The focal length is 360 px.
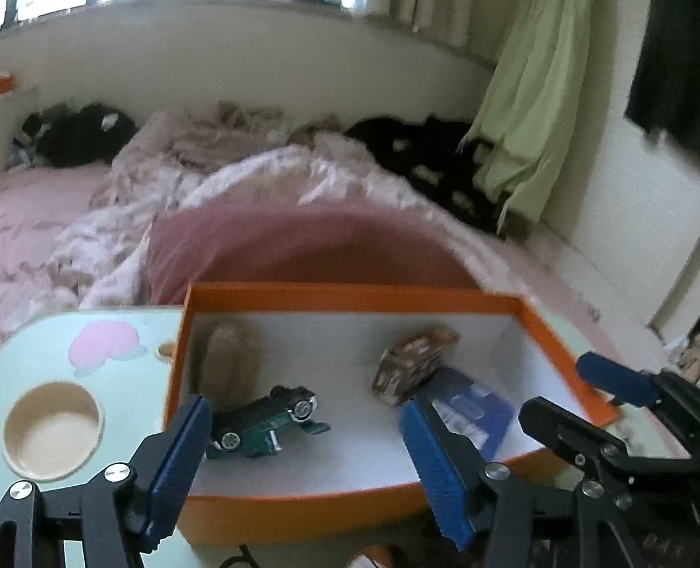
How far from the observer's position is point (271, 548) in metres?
0.132

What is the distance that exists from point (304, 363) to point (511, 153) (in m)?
0.914

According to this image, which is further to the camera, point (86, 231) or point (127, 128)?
point (127, 128)

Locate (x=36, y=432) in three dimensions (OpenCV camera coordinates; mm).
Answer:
(-183, 86, 133)

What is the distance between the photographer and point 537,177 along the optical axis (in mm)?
844

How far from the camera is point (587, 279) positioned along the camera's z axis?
839 mm

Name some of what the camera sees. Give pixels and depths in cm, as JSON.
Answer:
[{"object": "green toy car", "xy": [266, 426], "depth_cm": 16.4}, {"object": "orange box", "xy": [364, 507], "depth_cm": 11.5}]

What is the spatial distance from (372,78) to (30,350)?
1.187 m

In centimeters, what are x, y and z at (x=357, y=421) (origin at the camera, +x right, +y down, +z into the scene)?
(0.6, 8.3, 20.5)

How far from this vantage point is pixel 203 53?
2.844 feet

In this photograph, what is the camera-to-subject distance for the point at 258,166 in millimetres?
516

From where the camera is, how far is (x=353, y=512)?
11.7 cm

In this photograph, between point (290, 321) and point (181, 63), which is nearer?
point (290, 321)

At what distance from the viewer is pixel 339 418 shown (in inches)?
7.99

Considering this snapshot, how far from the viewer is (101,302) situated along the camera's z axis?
33.8 cm

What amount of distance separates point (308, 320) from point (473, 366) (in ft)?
0.458

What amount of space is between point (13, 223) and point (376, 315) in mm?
838

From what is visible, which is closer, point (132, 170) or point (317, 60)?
point (132, 170)
